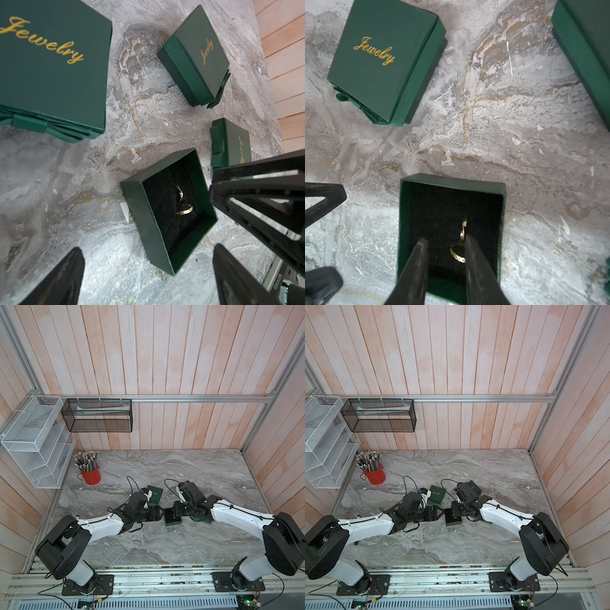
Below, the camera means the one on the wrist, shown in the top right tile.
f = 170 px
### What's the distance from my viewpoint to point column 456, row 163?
Its depth is about 15.8 centimetres.

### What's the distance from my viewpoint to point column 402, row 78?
Its depth is about 13.2 centimetres.

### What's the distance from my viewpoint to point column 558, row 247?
Its depth is about 13.6 centimetres.

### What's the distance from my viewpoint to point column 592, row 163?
Its depth is about 13.0 centimetres.

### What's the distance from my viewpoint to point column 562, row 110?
Its depth is about 13.4 centimetres.

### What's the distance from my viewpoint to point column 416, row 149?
Its depth is about 16.9 centimetres.

